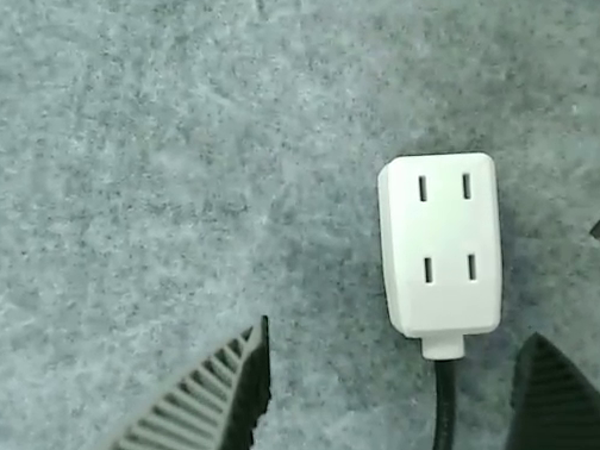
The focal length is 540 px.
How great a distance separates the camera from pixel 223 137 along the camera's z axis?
146 millimetres

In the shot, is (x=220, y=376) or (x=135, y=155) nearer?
(x=220, y=376)

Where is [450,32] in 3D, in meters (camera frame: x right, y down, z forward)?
(0.041, -0.053, 0.149)

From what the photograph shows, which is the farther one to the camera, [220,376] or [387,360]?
[387,360]

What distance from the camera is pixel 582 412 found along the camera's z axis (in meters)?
0.09

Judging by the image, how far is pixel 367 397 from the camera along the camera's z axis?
0.478 ft

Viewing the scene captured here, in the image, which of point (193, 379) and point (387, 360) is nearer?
point (193, 379)

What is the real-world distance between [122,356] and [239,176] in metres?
0.06

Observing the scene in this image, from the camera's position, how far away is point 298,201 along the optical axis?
0.481 ft

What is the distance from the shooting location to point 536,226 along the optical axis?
14.9 cm

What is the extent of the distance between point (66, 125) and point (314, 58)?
0.07 metres

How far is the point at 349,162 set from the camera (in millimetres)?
147

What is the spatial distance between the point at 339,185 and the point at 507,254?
50 millimetres

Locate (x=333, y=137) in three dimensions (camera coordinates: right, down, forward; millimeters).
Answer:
(9, -24, 147)

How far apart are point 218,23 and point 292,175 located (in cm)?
4.5

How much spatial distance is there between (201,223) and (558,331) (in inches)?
4.05

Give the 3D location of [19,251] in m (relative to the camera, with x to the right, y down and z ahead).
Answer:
(-0.073, 0.007, 0.145)

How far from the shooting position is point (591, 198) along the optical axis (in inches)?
5.89

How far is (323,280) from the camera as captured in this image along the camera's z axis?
0.15 m

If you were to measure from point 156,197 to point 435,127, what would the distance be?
7.8 centimetres

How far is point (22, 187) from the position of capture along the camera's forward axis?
14.5 centimetres
